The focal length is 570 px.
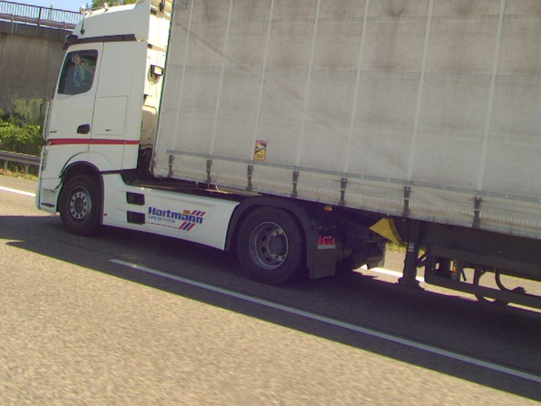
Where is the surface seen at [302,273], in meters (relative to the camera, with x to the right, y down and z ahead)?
(0.39, 0.83, 7.07)

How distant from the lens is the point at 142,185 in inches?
335

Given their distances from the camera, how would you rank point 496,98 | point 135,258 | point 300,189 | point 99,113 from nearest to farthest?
point 496,98, point 300,189, point 135,258, point 99,113

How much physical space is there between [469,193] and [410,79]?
4.63 feet

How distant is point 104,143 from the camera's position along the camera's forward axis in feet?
29.9

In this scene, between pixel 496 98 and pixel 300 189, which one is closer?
pixel 496 98

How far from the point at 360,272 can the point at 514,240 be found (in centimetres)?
175

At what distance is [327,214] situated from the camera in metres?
6.91

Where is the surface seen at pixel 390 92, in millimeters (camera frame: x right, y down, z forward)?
(1396, -1229, 6483)

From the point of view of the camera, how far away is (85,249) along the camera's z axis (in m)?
8.35

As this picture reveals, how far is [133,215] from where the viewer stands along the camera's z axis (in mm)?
8631

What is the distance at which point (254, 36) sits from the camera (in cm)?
756

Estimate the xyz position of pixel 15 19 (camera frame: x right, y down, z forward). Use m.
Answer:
(-13.42, -9.27, 29.93)

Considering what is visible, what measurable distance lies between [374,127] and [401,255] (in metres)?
1.78

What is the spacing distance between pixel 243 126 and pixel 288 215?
1318mm

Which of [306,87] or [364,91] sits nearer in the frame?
[364,91]

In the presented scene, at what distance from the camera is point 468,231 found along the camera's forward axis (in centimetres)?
651

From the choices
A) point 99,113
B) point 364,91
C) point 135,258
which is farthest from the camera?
point 99,113

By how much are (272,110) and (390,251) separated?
90.2 inches

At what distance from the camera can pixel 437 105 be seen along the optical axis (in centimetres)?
619

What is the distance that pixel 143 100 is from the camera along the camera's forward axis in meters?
8.66

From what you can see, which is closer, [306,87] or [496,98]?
[496,98]

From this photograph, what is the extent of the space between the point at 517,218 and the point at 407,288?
9.56 feet
